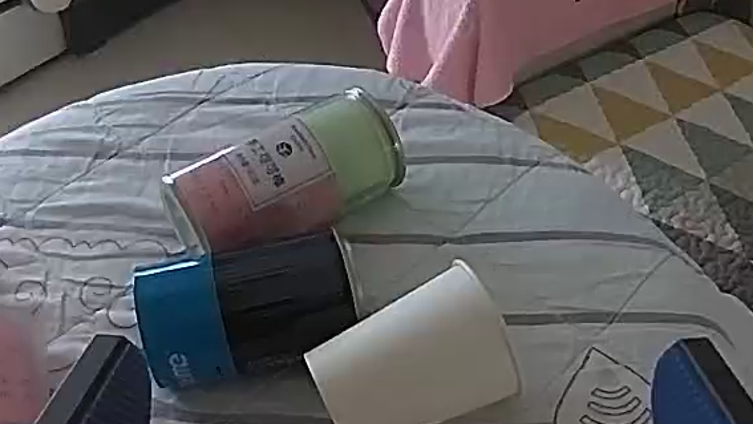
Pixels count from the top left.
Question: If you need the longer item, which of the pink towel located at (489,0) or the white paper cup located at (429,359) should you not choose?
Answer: the white paper cup

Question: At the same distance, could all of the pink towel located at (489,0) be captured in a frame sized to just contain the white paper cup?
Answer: no

